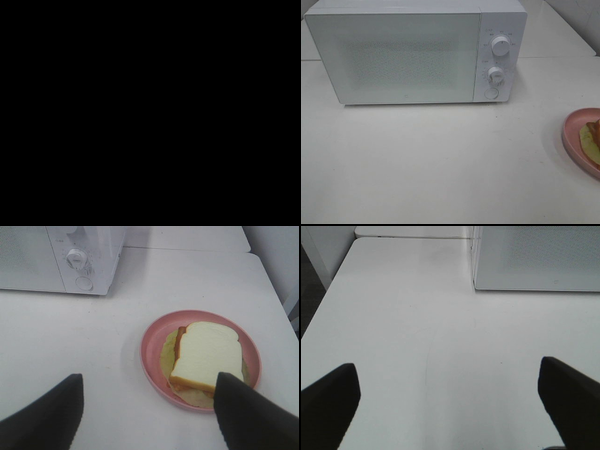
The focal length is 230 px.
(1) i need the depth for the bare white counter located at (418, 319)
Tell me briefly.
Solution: The depth is 48.8 cm.
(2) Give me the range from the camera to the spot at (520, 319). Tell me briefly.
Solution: It's roughly 49.1 cm from the lens.
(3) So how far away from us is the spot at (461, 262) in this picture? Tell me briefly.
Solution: Roughly 61.9 cm from the viewpoint.
